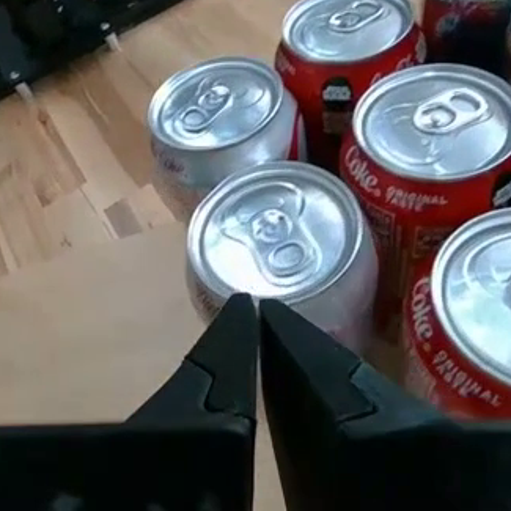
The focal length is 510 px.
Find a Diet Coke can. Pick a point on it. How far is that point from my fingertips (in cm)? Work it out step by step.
Where the fingertips would meet: pixel (269, 315), depth: about 10.9 cm
Diet Coke can: pixel (225, 117), depth: about 19.6 cm
Forward = object depth - fingertip depth = 19.6 - 10.9 = 8.7 cm
Right of the fingertips: about -0.8 cm
Down from the fingertips: about -6.1 cm
Total distance = sqrt(forward^2 + right^2 + down^2) = sqrt(8.7^2 + (-0.8)^2 + (-6.1)^2) = 10.7 cm
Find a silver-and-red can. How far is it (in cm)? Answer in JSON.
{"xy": [354, 40], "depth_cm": 20.4}
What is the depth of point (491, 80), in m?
0.172
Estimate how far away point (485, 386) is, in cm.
12.5
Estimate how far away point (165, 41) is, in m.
0.532
